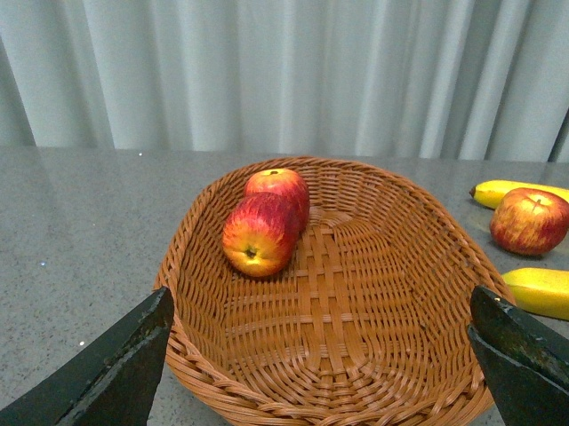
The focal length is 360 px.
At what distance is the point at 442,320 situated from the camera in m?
0.262

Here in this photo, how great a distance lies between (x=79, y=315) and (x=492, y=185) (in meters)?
0.494

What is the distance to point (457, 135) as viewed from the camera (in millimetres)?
656

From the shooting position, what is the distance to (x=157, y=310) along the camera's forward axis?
0.087 metres

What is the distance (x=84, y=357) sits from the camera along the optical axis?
0.234ft

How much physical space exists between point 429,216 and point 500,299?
0.258m

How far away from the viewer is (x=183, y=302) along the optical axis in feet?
0.778

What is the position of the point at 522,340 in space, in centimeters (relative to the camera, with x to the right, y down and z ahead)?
(5.2, 2.7, 7.7)

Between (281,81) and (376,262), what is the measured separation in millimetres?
387

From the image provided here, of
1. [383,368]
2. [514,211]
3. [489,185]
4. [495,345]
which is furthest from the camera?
[489,185]

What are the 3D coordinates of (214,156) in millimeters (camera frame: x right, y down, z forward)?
(-126, -112, 643)

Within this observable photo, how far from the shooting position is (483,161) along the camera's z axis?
63.9 centimetres

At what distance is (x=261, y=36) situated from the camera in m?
0.591

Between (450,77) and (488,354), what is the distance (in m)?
0.613

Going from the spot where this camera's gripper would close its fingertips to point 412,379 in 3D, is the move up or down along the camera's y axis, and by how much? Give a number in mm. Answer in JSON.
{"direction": "down", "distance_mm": 85}

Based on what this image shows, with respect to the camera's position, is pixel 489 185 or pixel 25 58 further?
pixel 25 58

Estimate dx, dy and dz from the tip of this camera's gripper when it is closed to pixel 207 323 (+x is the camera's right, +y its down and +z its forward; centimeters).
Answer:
(-6.4, 5.5, 15.4)

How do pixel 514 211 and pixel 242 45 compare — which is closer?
pixel 514 211

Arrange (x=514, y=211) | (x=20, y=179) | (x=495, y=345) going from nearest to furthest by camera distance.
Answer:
(x=495, y=345) → (x=514, y=211) → (x=20, y=179)

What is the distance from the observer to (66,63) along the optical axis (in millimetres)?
628

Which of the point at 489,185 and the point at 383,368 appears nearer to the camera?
the point at 383,368

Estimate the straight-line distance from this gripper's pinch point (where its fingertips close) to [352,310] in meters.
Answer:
0.200

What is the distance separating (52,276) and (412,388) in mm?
330

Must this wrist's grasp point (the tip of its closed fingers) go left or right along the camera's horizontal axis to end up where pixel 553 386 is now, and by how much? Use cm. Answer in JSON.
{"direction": "right", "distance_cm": 4.4}

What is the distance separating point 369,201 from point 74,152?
556mm

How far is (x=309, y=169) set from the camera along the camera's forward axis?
43.3 centimetres

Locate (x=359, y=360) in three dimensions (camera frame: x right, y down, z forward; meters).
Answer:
(0.053, 0.100, 0.247)
